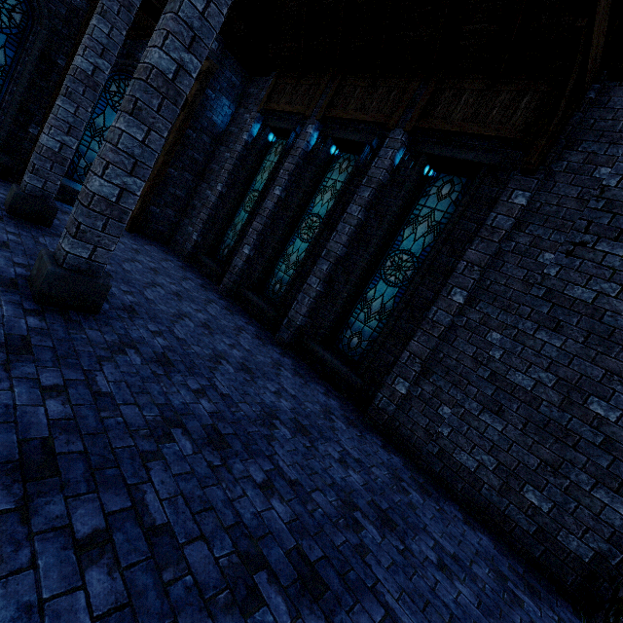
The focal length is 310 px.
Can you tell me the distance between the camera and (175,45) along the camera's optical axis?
364cm

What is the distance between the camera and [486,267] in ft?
18.0

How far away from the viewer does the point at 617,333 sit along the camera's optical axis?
4.34 metres

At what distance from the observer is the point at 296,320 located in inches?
301

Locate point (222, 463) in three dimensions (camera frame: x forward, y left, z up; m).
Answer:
(3.01, 0.86, -1.47)

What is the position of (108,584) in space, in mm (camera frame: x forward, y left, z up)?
(1715, 1117, -1503)

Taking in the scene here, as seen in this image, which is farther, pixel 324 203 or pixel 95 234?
pixel 324 203

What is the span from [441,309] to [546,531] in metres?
3.51

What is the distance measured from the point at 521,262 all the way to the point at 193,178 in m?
11.2

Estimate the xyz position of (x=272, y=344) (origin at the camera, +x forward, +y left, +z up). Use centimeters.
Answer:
(757, 96, -79)

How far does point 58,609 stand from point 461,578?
143 inches

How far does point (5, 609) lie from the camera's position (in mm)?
1435

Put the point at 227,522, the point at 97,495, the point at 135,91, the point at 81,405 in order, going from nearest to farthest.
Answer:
1. the point at 97,495
2. the point at 227,522
3. the point at 81,405
4. the point at 135,91

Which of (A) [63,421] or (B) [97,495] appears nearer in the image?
(B) [97,495]

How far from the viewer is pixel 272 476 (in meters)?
3.22

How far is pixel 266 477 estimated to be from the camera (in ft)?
10.4

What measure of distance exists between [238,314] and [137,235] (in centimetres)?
586

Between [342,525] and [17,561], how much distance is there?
2.51m

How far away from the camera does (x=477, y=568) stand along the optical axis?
3.63 meters

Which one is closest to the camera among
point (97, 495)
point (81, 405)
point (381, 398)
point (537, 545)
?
point (97, 495)

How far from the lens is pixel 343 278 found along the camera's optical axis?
24.4 feet

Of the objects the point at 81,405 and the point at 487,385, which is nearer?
the point at 81,405

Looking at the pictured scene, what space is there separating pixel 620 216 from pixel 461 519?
5016mm
